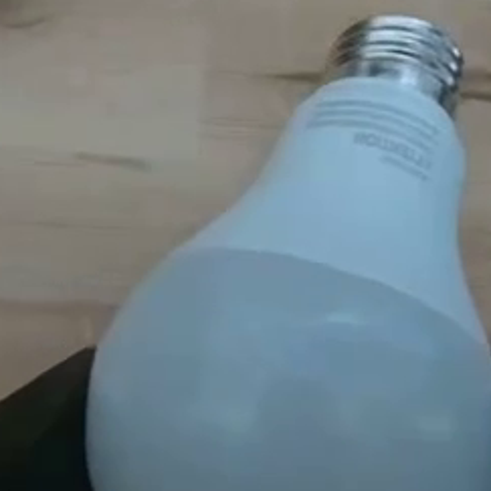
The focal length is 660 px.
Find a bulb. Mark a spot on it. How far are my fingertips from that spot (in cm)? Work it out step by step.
Where the fingertips would meet: pixel (295, 370), depth ≈ 10.9 cm
Bulb: pixel (298, 417), depth ≈ 7.2 cm
Forward = object depth - fingertip depth = 7.2 - 10.9 = -3.7 cm
Right of the fingertips ≈ -0.3 cm
Down from the fingertips ≈ -0.1 cm
Straight-line distance = sqrt(forward^2 + right^2 + down^2) = sqrt((-3.7)^2 + (-0.3)^2 + (-0.1)^2) = 3.7 cm
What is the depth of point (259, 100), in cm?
13.6
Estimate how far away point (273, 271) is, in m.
0.08
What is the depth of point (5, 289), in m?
0.12
